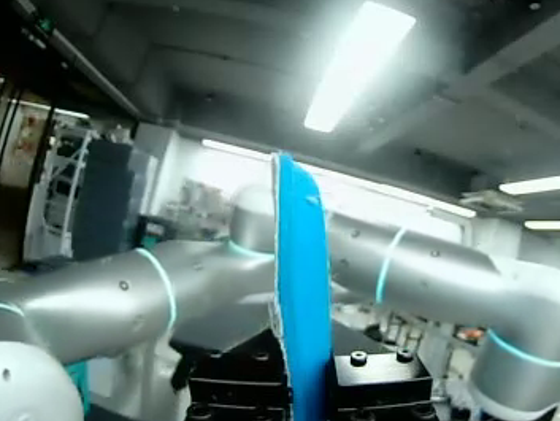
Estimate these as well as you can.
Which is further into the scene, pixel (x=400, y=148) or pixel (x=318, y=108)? pixel (x=400, y=148)
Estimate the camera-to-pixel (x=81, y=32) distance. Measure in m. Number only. 2.70
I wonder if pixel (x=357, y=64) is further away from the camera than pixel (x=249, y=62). nope
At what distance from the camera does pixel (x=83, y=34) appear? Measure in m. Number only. 2.73
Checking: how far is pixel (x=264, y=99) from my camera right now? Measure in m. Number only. 4.18
